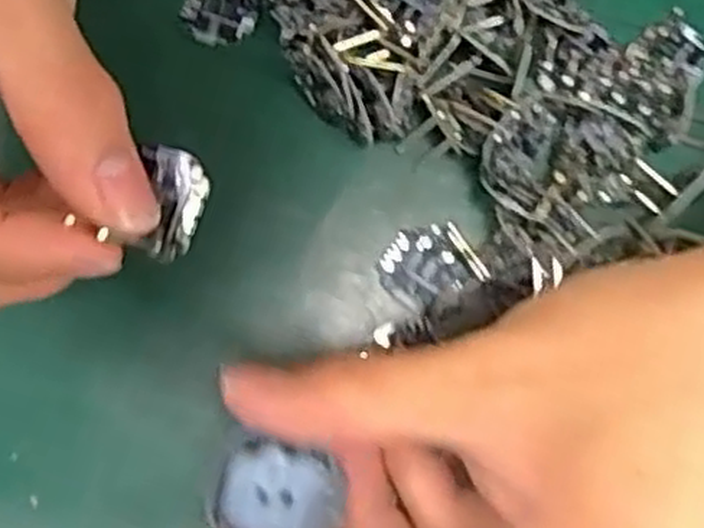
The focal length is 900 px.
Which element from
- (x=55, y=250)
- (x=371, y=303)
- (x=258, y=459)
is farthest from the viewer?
(x=371, y=303)

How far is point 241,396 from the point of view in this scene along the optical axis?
0.641 feet

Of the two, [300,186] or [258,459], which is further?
[300,186]

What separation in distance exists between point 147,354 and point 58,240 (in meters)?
0.101

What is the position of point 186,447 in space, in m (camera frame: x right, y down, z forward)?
(-0.047, 0.051, 0.261)

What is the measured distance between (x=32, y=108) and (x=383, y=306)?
0.132 m

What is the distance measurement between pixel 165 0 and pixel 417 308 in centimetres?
12.4

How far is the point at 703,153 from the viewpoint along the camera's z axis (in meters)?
0.285

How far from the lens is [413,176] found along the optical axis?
10.99 inches

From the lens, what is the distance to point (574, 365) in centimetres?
17.3

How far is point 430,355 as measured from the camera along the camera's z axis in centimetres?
18.7

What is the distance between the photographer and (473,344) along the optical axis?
0.604ft

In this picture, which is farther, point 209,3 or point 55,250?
point 209,3

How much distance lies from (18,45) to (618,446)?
132 millimetres

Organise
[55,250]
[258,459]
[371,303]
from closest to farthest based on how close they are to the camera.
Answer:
[55,250] < [258,459] < [371,303]

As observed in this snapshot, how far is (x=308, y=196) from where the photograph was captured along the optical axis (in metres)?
0.277

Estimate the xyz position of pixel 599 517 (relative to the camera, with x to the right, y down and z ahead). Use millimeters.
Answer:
(39, 40, 158)

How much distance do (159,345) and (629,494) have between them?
0.149 m

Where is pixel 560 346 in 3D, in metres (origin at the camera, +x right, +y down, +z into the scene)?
(0.038, 0.015, 0.176)

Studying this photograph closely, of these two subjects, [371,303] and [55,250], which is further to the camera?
[371,303]

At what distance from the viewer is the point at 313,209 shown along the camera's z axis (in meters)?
0.277

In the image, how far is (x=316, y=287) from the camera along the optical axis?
27.3cm

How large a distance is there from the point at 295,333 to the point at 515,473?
11.2cm
